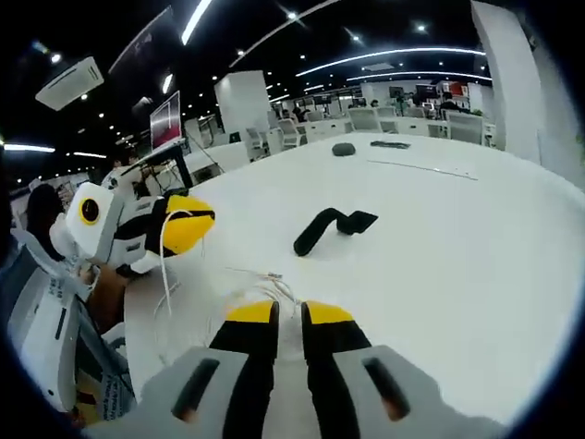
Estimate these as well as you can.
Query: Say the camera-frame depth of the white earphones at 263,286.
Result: Roughly 178 mm.
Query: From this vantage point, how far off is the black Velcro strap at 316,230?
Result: Roughly 203 mm.
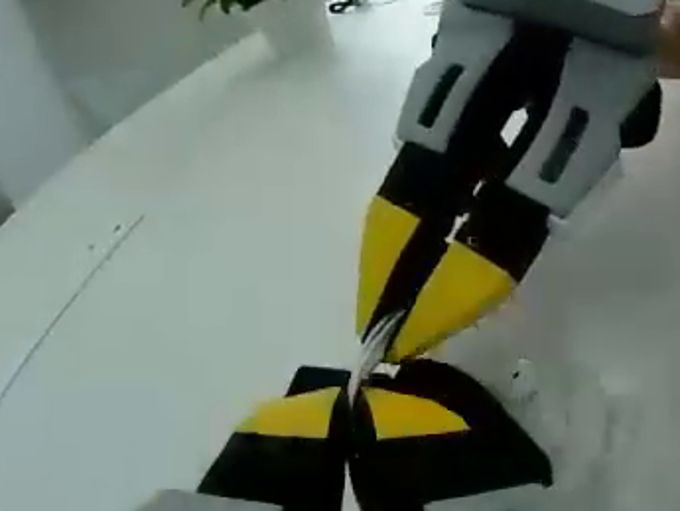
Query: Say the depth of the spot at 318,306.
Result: Roughly 208 mm.
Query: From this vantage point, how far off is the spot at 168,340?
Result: Roughly 226 mm.
